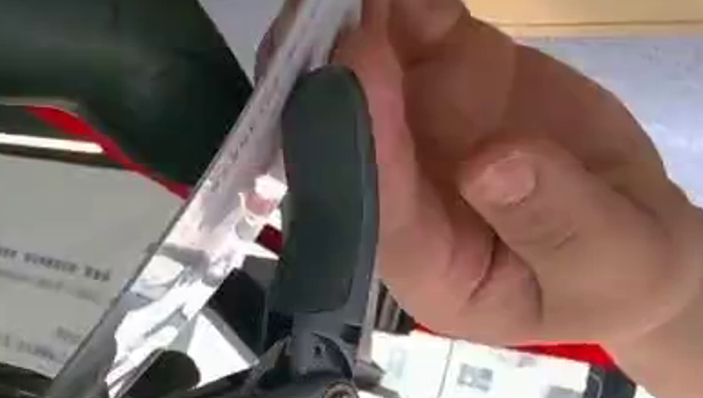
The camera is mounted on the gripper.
Report the depth value at the surface at (504, 13). Tell me briefly.
I'd say 0.61 m.
Is the surface at (89, 184) or is the surface at (596, 64) the farther one from the camera? Tell me briefly.
The surface at (89, 184) is further away.
I'd like to know the distance between the surface at (64, 268) and the surface at (504, 13). Tell me briefly.
That's roughly 3.24 m.
Determine the distance from the surface at (89, 184) to the surface at (120, 264). Tell me briefly.
Around 0.47 m, point to point.
